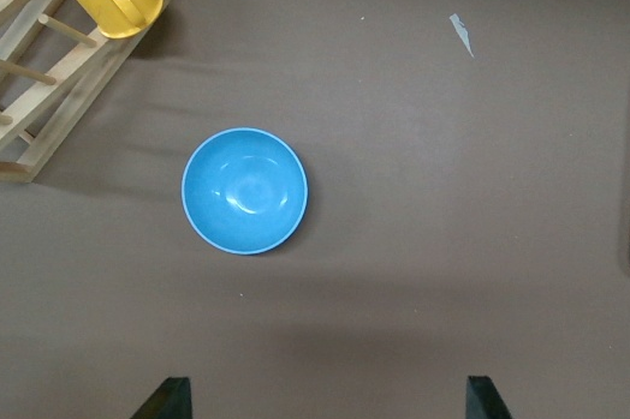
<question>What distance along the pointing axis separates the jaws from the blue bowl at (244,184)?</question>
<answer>37.4cm</answer>
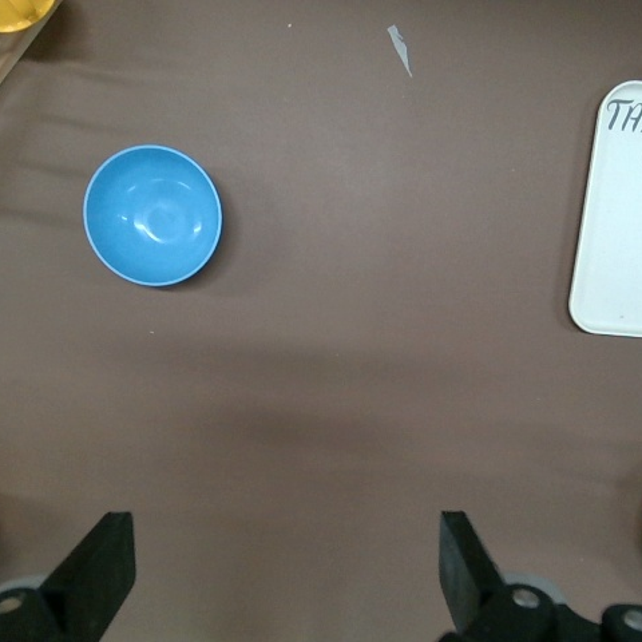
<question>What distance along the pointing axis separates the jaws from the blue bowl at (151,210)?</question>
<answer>38.8cm</answer>
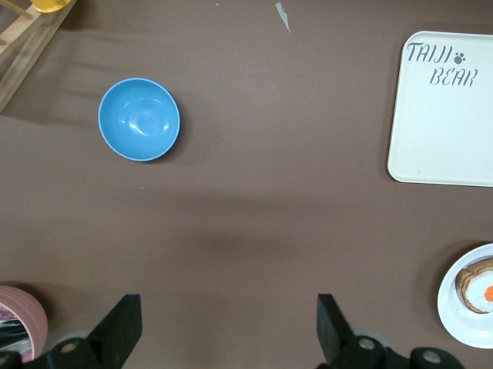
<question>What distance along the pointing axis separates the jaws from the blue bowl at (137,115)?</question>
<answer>37.5cm</answer>
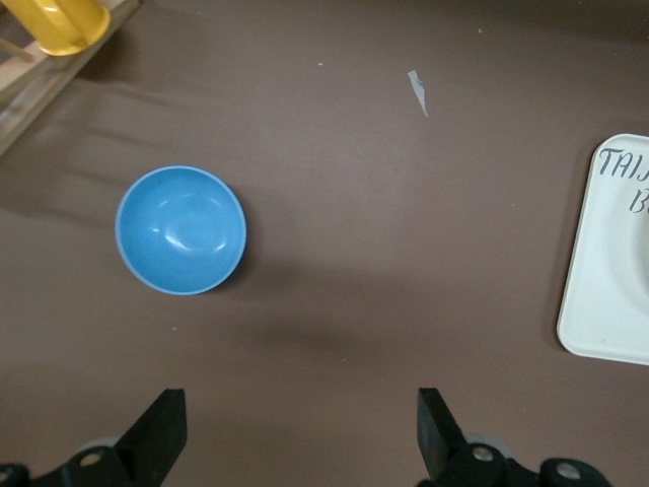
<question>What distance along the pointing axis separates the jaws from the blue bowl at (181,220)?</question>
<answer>28.5cm</answer>
